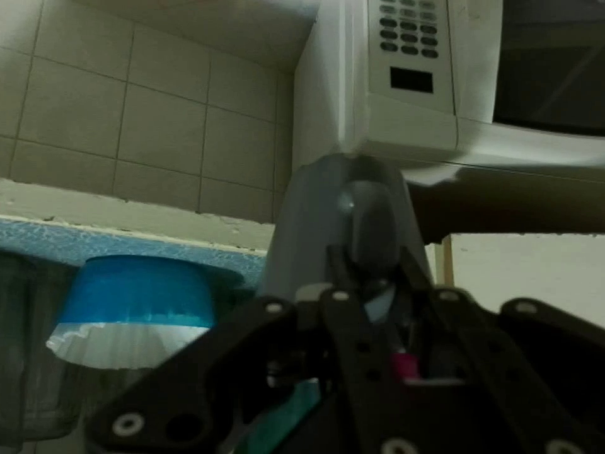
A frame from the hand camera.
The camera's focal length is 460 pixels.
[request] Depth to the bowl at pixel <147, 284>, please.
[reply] About 0.317 meters.
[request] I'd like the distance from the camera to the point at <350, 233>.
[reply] About 0.165 meters.
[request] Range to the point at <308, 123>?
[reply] About 0.561 meters.
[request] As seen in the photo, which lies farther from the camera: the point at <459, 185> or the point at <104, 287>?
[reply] The point at <459, 185>.
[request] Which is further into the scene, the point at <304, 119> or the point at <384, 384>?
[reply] The point at <304, 119>.
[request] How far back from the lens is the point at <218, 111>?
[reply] About 0.644 meters.
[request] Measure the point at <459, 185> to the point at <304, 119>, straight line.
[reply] About 0.226 meters.
